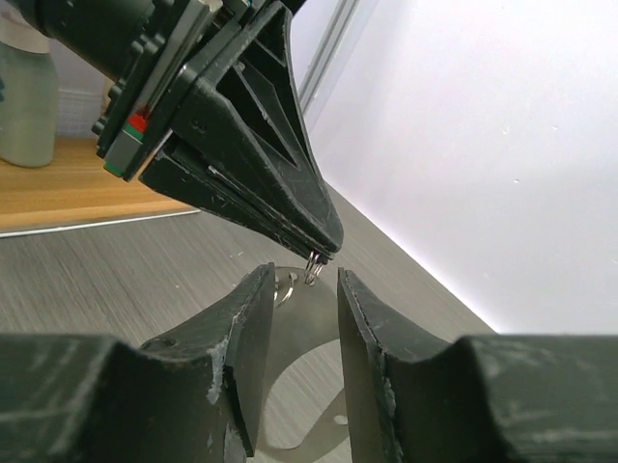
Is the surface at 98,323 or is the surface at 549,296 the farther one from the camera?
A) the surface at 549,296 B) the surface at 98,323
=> A) the surface at 549,296
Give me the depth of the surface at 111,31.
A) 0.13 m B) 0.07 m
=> A) 0.13 m
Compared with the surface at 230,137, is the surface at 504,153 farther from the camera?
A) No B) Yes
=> B) Yes
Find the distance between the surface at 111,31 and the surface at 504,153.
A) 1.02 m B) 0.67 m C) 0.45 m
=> B) 0.67 m
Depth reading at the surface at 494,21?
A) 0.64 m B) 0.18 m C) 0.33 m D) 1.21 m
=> A) 0.64 m
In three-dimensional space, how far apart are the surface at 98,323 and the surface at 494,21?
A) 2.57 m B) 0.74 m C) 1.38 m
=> B) 0.74 m
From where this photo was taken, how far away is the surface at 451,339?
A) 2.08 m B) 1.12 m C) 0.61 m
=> C) 0.61 m
